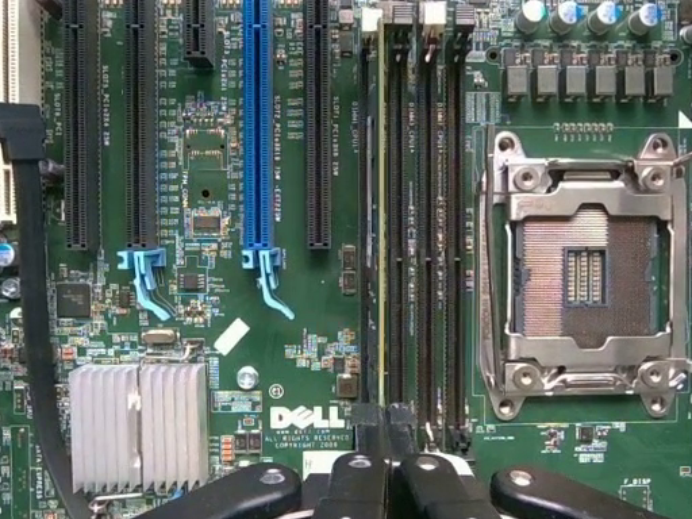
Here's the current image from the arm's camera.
[request] Find out if point (77, 399) is farther than 100 mm from the camera
Write 1 for yes and 0 for no.
[reply] 1
[request] Less than 300 mm between the lens and the processor socket at (585, 268)? Write 1 for yes and 0 for no.
[reply] 1
[request] Say the depth of the ram at (383, 210). I need it in mm. Leave out the unit.
[reply] 185
[request] Range to point (270, 137), in mm? Leave out the unit.
[reply] 185
